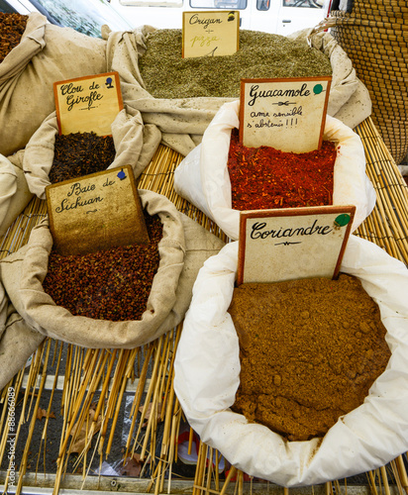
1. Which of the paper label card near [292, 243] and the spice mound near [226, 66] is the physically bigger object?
spice mound
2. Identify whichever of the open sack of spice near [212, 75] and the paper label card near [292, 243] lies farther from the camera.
open sack of spice
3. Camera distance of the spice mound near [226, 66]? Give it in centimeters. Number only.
83.4
